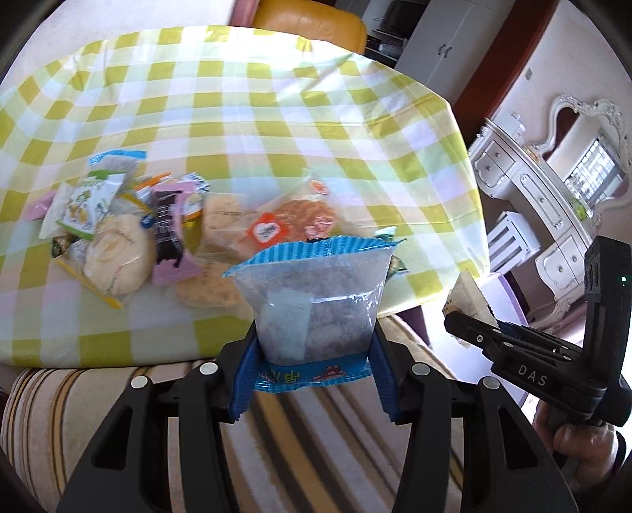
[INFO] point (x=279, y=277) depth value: 4 in.
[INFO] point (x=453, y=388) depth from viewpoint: 3 in.
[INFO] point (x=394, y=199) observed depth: 14 in.
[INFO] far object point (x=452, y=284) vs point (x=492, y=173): Point (x=492, y=173).
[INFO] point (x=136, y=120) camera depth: 11 in.
